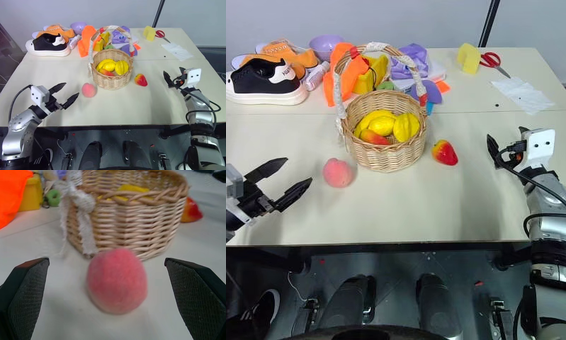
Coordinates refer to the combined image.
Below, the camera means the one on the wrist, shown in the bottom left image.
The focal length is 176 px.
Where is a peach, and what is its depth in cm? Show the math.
Pixel: (117, 280)
Opposite edges: (109, 250), (123, 314)
Size in the image = √((123 − 109)² + (314 − 250)²) = 66 px
True size ≈ 6.5 cm
Distance from the camera = focal length × true size ÷ size in the image = 176 × 6.5 ÷ 66 = 17.3 cm
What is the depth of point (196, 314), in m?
0.074
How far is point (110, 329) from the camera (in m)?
0.171
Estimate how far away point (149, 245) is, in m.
0.242
